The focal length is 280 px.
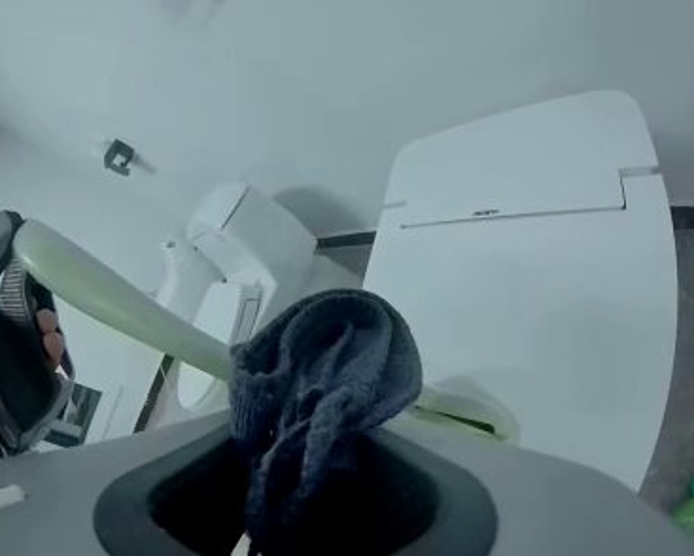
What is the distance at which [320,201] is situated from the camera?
41.11 inches

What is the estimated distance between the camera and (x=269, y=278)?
0.856 meters

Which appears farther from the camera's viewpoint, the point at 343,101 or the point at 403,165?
the point at 343,101

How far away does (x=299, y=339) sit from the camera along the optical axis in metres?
0.093

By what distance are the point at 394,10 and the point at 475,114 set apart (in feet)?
0.838

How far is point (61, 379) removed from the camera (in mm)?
121

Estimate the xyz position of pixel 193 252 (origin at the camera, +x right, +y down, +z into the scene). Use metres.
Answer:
(-0.928, -0.153, 1.569)

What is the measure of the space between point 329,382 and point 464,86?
58.8 centimetres

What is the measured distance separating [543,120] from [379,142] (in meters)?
0.410

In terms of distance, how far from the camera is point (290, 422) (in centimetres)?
7.9

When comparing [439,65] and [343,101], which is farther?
[343,101]

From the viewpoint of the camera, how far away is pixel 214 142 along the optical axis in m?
0.857

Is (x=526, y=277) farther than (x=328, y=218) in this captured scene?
No

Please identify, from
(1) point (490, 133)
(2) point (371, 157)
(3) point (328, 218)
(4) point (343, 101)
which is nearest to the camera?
(1) point (490, 133)

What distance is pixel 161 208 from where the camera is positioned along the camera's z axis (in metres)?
1.771

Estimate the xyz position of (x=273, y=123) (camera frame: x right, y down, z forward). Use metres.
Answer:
(-0.195, -0.431, 0.712)

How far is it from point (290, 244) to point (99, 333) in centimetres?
210.8

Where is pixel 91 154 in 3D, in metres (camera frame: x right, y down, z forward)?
(-1.479, -0.737, 1.184)

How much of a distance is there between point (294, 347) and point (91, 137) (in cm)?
171.3

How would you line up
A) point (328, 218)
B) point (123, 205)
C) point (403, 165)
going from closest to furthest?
point (403, 165) → point (328, 218) → point (123, 205)

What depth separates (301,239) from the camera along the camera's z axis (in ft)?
2.957

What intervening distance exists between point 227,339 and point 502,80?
880 mm

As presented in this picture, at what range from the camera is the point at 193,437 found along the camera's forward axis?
6.9 cm
